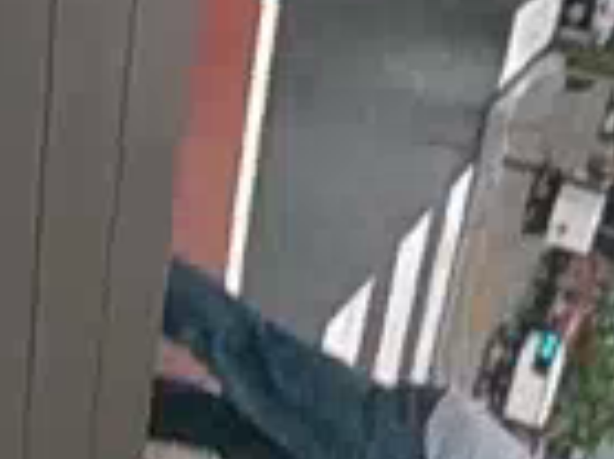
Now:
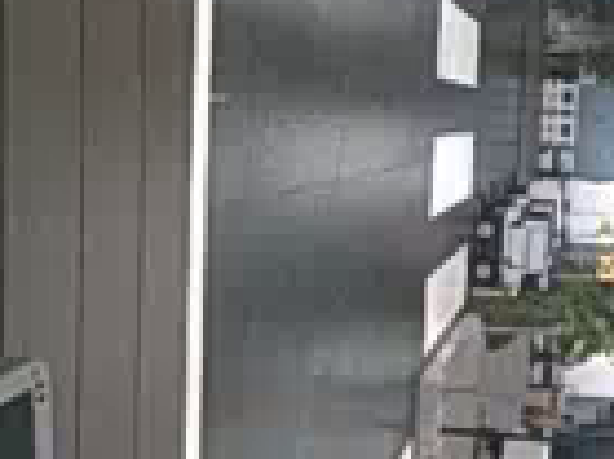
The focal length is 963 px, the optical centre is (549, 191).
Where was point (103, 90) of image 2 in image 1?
out of view
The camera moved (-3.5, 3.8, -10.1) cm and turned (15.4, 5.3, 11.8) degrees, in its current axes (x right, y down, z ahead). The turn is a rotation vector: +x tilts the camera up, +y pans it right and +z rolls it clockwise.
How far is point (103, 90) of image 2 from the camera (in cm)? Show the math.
Same point in image 1: out of view, so can't triangulate
Depth by eye ~ 66.4 cm
